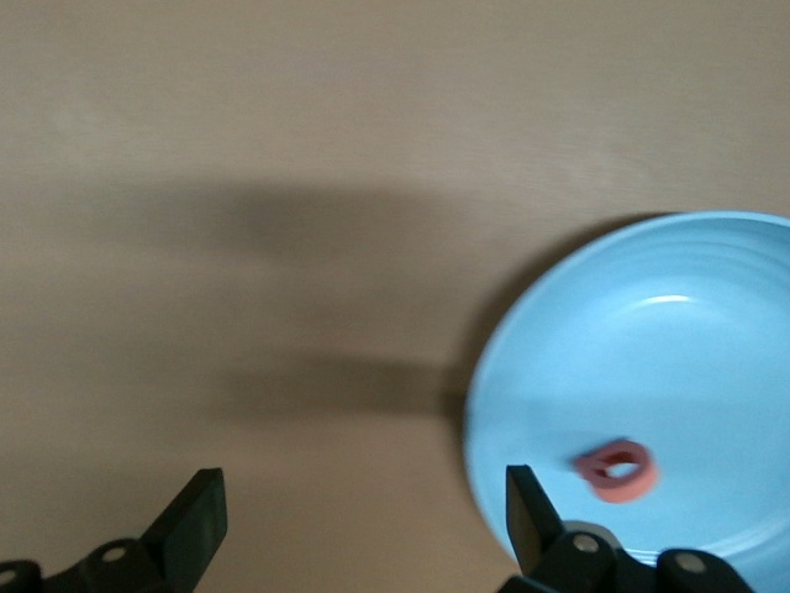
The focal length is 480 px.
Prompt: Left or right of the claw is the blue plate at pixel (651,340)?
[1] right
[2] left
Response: 1

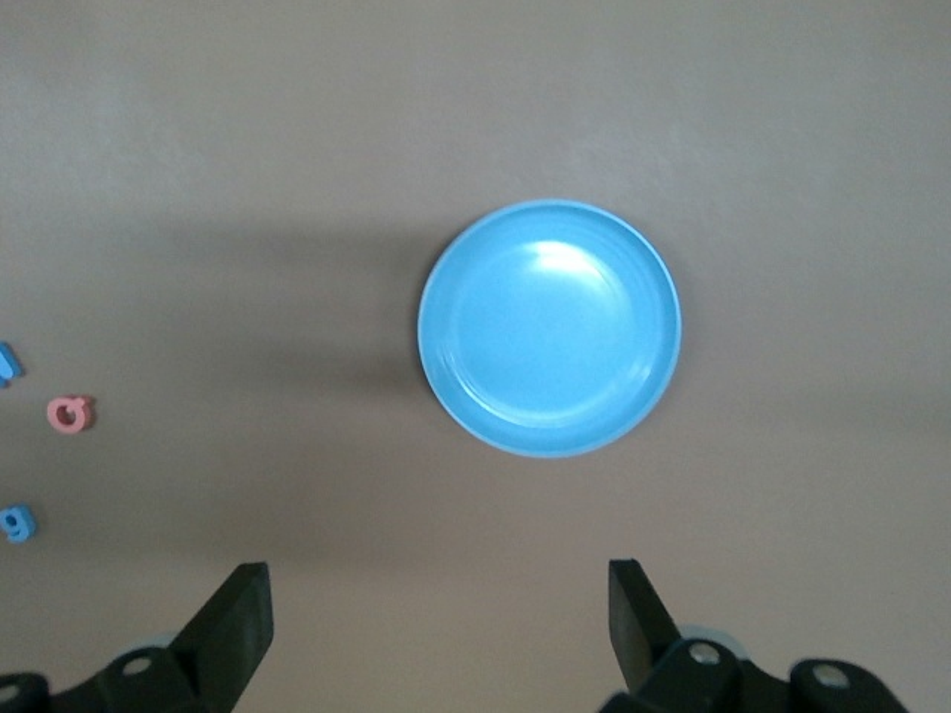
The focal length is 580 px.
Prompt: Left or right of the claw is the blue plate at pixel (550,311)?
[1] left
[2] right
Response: 2

